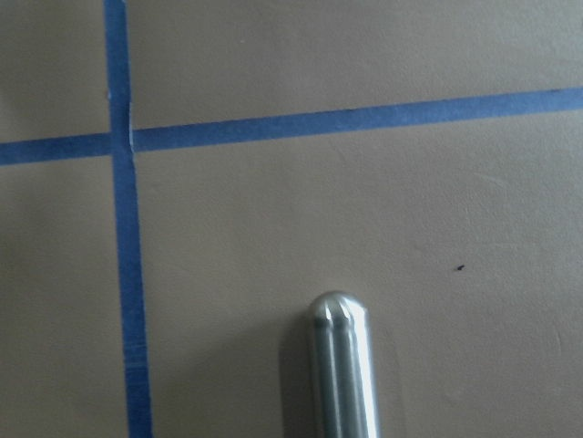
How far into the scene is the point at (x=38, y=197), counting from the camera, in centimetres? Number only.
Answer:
17.9
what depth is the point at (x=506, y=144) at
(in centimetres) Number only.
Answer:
18.1
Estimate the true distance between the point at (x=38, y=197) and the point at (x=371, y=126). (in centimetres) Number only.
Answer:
14.4
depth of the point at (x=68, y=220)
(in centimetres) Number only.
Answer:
17.8
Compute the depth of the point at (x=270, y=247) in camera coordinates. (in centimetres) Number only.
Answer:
17.7
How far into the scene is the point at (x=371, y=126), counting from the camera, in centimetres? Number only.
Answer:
18.2
